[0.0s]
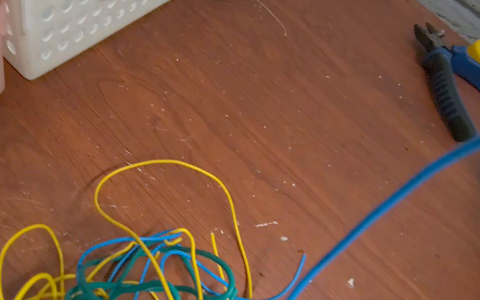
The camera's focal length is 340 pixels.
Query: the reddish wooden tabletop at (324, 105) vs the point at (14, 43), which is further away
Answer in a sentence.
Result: The reddish wooden tabletop at (324, 105) is deeper.
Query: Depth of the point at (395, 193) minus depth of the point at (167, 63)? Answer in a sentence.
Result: It's 48 millimetres deeper.
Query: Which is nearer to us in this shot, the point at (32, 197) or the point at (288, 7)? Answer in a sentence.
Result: The point at (32, 197) is the nearer one.
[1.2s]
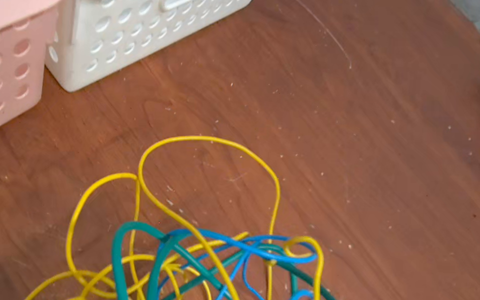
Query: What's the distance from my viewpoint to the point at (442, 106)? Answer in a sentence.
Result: That's 386 millimetres.
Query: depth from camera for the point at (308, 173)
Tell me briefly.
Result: 262 millimetres from the camera.
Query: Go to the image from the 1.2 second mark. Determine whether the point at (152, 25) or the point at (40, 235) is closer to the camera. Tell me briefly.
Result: The point at (40, 235).
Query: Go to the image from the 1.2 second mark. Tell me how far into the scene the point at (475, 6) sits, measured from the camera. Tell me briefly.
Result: About 548 millimetres from the camera.
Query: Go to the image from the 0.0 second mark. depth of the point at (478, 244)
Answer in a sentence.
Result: I'd say 349 millimetres.
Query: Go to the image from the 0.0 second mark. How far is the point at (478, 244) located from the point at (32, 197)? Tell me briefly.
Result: Around 365 millimetres.
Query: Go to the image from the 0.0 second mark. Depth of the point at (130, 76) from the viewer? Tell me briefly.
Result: About 256 millimetres.
